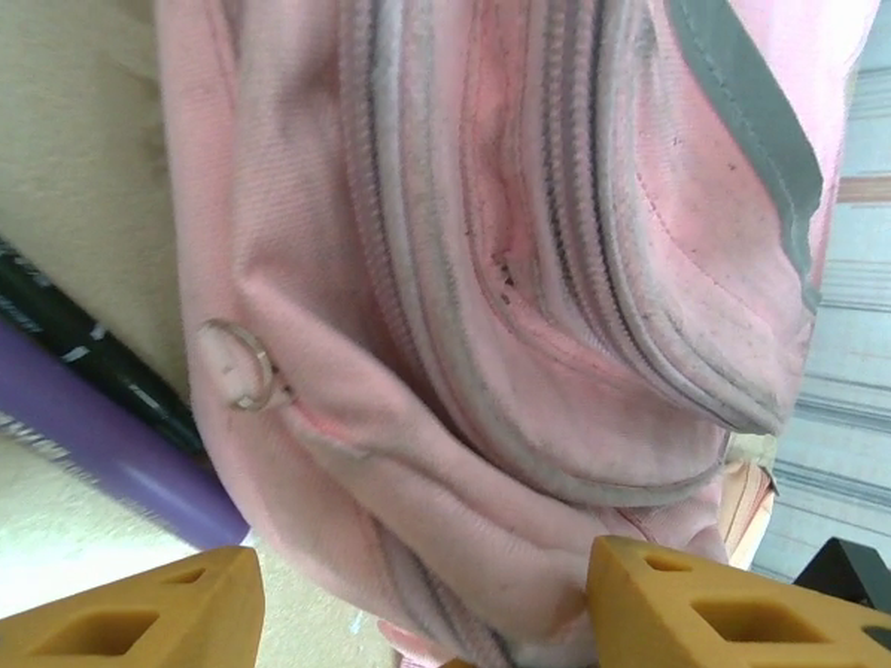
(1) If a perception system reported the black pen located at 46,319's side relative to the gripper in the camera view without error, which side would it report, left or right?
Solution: Left
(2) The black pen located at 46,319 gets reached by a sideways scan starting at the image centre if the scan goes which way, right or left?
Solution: Left
